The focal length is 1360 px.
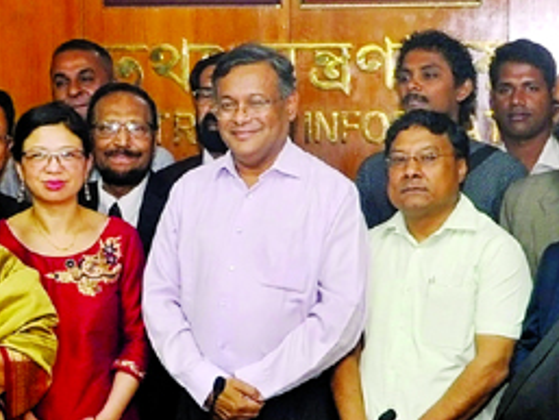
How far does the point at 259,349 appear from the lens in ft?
12.3

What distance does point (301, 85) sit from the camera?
5.35m

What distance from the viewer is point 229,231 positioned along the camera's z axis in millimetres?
3814

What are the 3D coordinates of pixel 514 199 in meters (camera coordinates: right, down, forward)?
(0.72, -0.03, 4.19)

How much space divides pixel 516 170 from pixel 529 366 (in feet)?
6.89

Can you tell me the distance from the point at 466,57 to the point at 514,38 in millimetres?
595

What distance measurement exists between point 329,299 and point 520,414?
1421 millimetres

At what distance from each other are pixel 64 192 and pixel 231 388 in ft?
2.27

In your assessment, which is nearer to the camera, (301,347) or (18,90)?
(301,347)

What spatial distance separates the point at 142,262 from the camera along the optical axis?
12.4 ft

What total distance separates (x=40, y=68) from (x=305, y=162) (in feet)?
6.24

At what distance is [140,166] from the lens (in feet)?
13.8

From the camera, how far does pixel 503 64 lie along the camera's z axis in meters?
4.76

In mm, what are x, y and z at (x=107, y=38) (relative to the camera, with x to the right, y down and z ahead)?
(-686, -685, 5391)

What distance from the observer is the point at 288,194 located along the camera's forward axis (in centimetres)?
384

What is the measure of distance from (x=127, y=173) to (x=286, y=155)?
582mm

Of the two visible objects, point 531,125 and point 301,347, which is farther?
point 531,125

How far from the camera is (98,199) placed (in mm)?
4264

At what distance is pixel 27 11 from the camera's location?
5422 millimetres

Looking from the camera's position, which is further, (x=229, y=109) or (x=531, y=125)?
(x=531, y=125)

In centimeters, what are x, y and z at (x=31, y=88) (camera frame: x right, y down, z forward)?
(-100, -49, 543)
